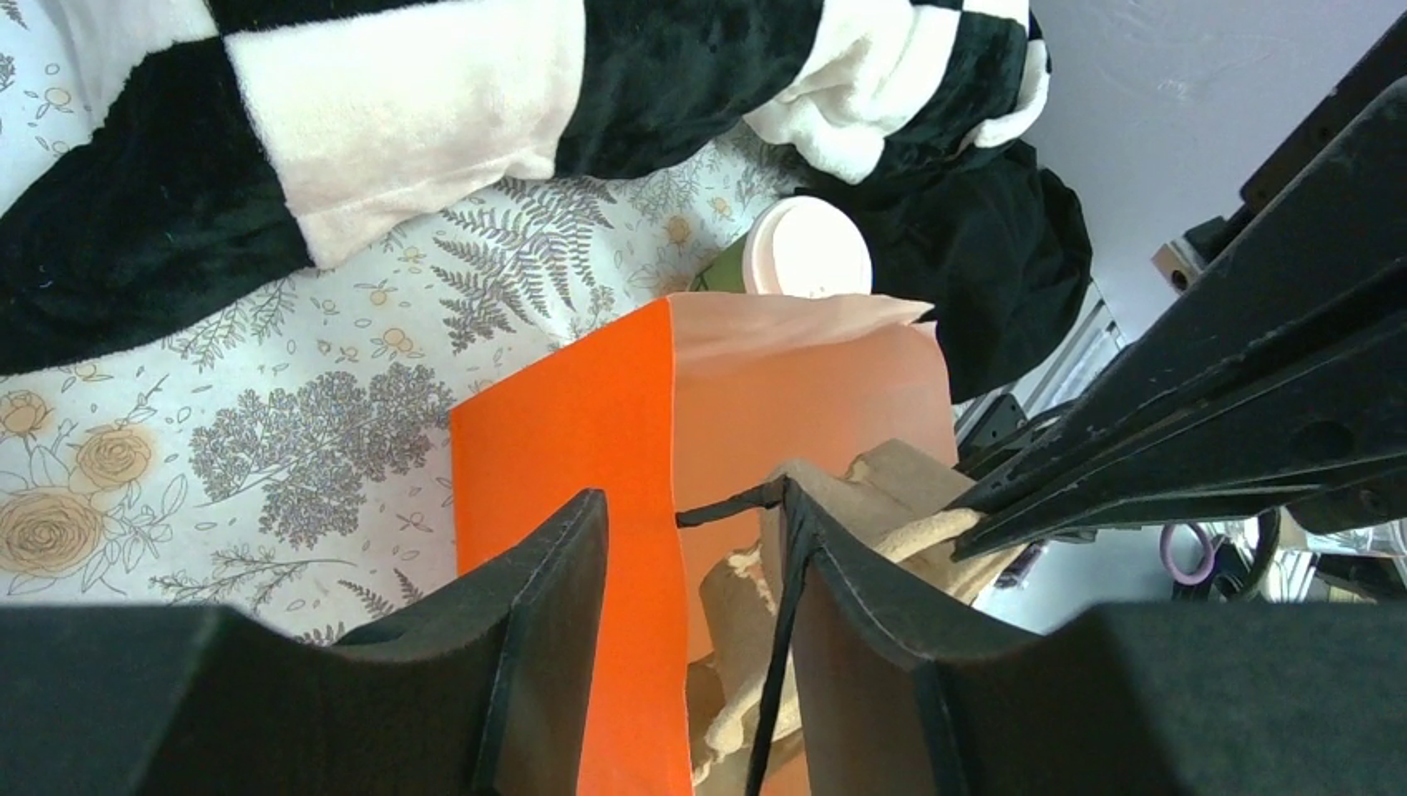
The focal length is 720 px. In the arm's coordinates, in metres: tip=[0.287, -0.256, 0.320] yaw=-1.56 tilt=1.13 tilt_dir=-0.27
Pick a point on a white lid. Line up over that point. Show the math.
White lid: at (803, 252)
Spot straight below the gripper: (429, 520)
Error right in the picture ~ 0.177 m
Error up in the picture ~ 0.155 m
Picture right, in the arm's axes = (cos(yaw), sin(yaw)) = (cos(-1.56), sin(-1.56)) = (0.011, -1.000)
Picture up, in the arm's axes = (-sin(yaw), cos(yaw)) = (1.000, 0.011)
Move = error right * picture right + error up * picture up = 0.177 * (0.011, -1.000) + 0.155 * (1.000, 0.011) = (0.157, -0.175) m
Target = tip + move = (0.287, -0.256) + (0.157, -0.175) = (0.444, -0.431) m
Length of the move = sqrt(0.157**2 + (-0.175)**2) = 0.235 m
Lined up to begin with (within 0.02 m)? 0.235 >= 0.02, so no
